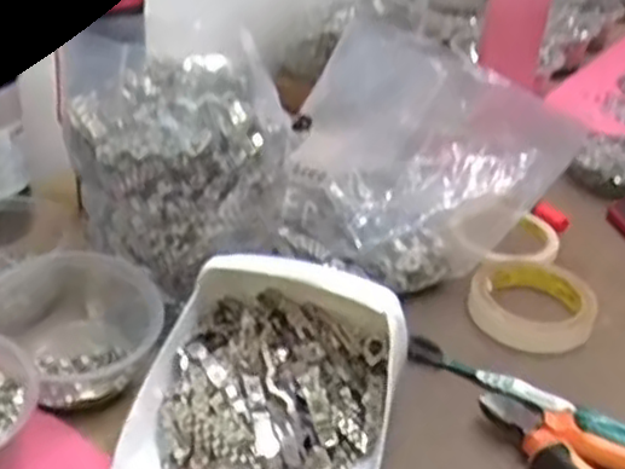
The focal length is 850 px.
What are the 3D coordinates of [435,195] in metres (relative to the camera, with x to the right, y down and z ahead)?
(0.098, -0.031, 0.678)

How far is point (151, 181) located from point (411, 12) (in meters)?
0.528

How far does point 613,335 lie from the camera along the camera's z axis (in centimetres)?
67.9

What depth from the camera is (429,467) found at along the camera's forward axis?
0.539 metres

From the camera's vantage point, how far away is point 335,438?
513mm

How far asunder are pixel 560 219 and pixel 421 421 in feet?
1.038

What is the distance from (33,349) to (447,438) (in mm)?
294

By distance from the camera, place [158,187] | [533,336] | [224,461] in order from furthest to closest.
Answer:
[533,336]
[158,187]
[224,461]

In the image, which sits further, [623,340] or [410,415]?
[623,340]

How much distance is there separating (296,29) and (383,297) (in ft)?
1.699

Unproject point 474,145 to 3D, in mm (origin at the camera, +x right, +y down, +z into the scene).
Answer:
(128, -70, 676)

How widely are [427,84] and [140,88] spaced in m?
0.233

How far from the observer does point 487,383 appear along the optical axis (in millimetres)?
610

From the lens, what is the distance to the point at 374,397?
55.4 cm

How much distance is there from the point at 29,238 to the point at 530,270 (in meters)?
0.412

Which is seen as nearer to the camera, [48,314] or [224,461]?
[224,461]

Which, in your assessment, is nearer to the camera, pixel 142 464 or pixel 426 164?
pixel 142 464

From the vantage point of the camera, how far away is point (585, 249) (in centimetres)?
76.3

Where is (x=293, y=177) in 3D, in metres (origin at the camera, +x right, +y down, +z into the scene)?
(-0.016, -0.048, 0.712)

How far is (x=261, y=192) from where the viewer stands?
591mm

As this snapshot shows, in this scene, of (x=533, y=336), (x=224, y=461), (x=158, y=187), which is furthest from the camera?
(x=533, y=336)

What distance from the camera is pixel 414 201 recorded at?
0.682 m

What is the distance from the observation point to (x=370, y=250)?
0.651 meters
